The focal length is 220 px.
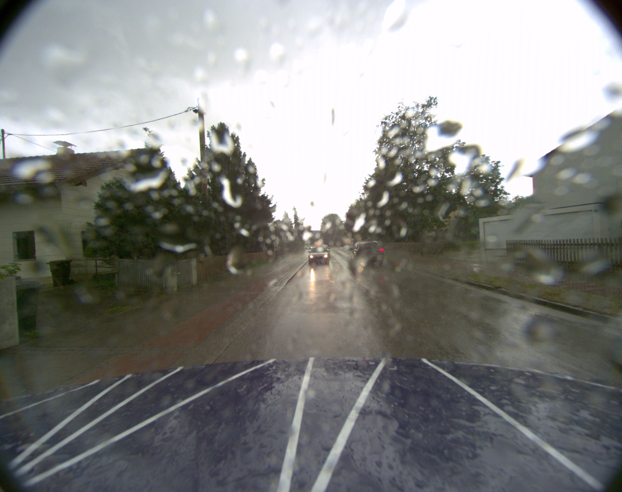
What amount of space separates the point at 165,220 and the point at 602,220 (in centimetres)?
2254

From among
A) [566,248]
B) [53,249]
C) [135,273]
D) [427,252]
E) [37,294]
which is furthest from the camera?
[427,252]

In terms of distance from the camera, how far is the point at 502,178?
65.1 feet

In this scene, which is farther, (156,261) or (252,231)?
(252,231)

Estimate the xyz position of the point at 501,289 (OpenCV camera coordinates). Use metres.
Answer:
(5.74, 1.23, 6.61)

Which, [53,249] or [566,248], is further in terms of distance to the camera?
[53,249]

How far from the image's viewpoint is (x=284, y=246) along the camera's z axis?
4113 centimetres

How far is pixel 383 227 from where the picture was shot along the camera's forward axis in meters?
27.9

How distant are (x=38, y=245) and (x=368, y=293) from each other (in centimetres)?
1265

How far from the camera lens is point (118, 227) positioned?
23.7 ft

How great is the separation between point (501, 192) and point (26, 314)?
29.6 m

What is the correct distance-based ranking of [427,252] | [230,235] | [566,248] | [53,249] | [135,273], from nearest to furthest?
1. [135,273]
2. [566,248]
3. [53,249]
4. [230,235]
5. [427,252]

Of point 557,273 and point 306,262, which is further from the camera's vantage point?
point 306,262

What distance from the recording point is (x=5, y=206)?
8.48 metres

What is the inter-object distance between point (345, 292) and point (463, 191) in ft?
68.1

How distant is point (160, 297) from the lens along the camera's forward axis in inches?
277

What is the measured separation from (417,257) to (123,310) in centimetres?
2027

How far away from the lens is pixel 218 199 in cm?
1439

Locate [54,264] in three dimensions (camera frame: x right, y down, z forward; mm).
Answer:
(-10012, 607, 8478)

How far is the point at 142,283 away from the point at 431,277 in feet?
38.8

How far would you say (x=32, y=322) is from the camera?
4345 millimetres

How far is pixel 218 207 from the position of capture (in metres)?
15.9

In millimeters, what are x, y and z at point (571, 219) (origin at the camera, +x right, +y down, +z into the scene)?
(16035, -1793, 13523)
